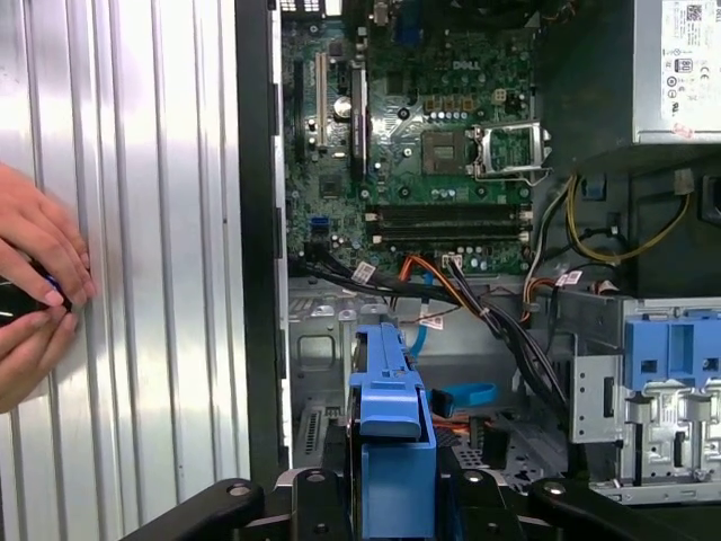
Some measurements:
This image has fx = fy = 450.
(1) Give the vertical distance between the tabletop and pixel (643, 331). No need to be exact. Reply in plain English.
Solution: Relative to the tabletop, the height of pixel (643, 331) is 17 centimetres.
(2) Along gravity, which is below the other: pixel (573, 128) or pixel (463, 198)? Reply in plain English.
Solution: The one that's lower is pixel (463, 198).
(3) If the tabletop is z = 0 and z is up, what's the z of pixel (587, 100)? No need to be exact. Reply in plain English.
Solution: Pixel (587, 100) is 10 centimetres above the tabletop.
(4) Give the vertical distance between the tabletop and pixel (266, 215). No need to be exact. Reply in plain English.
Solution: Pixel (266, 215) is 17 centimetres above the tabletop.
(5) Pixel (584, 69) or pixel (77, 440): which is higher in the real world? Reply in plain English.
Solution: The one that's higher is pixel (584, 69).
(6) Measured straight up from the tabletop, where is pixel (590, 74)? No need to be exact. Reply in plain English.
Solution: Relative to the tabletop, the height of pixel (590, 74) is 10 centimetres.
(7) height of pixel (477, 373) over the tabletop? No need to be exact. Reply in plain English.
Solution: Measured up from the tabletop, pixel (477, 373) is at 0 centimetres.
